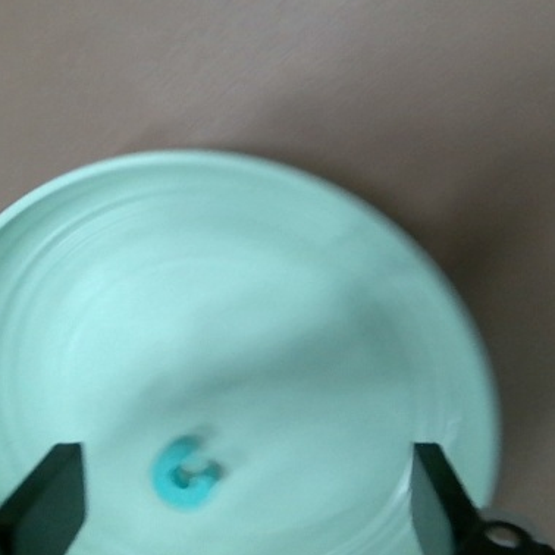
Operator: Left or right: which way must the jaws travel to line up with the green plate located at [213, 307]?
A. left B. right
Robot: A
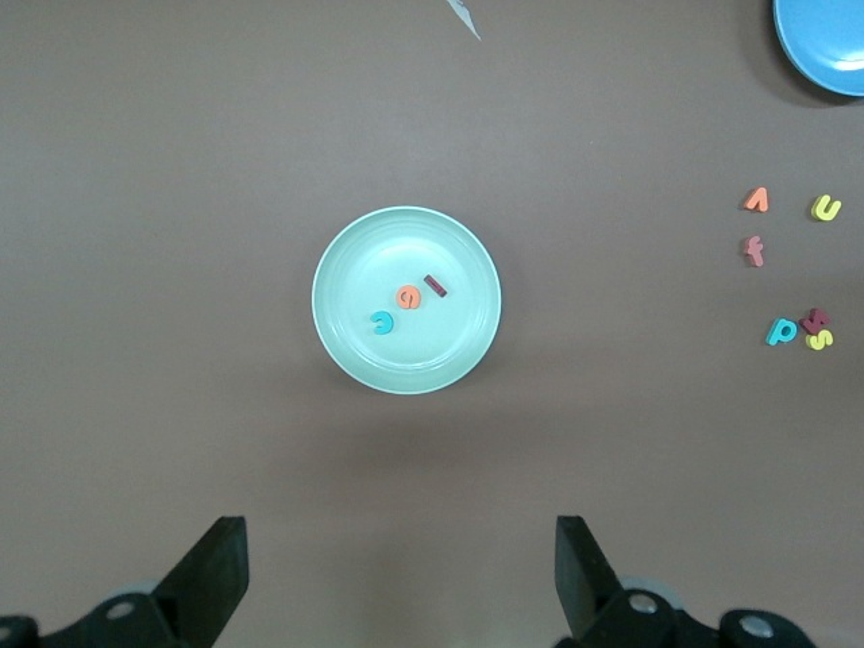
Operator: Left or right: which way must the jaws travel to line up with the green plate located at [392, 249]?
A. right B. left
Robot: B
